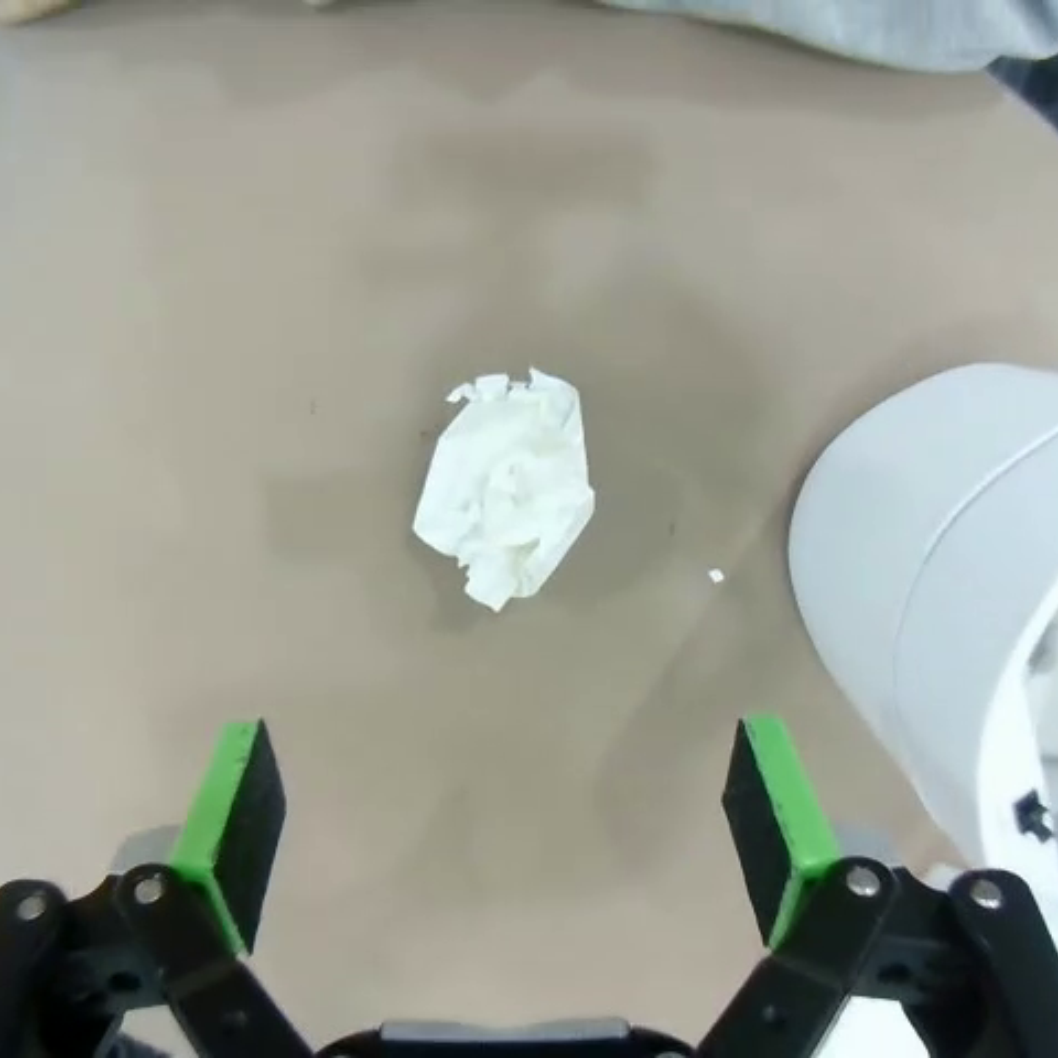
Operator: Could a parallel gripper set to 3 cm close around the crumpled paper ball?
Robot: no
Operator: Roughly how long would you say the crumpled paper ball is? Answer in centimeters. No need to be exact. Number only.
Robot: 7
